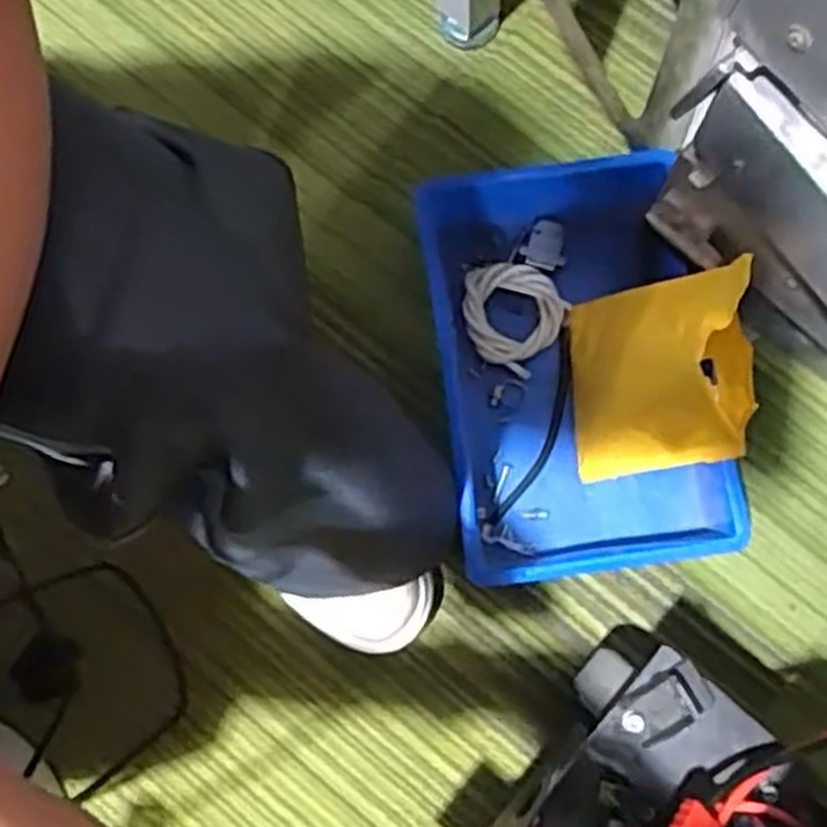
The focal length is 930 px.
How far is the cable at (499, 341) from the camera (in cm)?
73.9
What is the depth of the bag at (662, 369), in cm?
66.6
